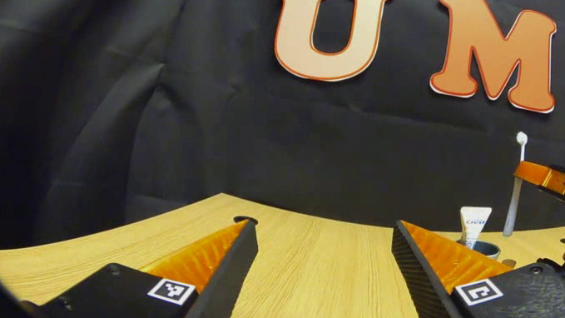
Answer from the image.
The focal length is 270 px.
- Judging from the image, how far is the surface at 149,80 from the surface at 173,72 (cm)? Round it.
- 8 centimeters
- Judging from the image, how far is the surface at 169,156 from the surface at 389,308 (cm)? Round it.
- 70 centimeters
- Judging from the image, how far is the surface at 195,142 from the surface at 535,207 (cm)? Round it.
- 102 centimeters
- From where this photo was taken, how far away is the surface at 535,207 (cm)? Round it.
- 49 centimeters
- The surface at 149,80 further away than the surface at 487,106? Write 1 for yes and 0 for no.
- 1
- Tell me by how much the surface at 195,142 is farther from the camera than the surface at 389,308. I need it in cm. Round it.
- 46 centimeters
